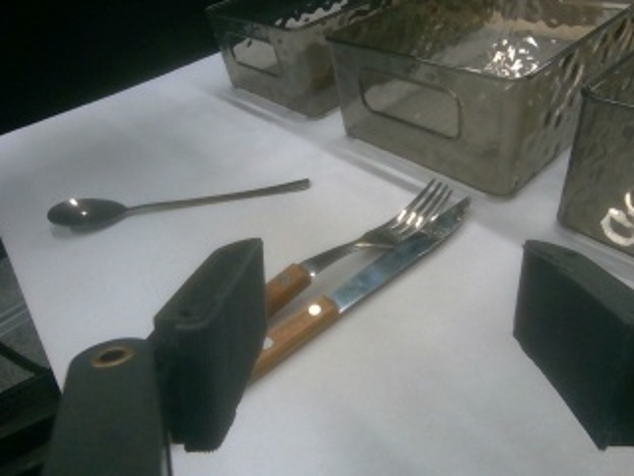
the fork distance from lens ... 24.8 centimetres
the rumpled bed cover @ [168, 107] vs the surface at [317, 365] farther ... Not found
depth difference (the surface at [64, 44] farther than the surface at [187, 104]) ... 61.0 centimetres
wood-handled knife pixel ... [399, 264]
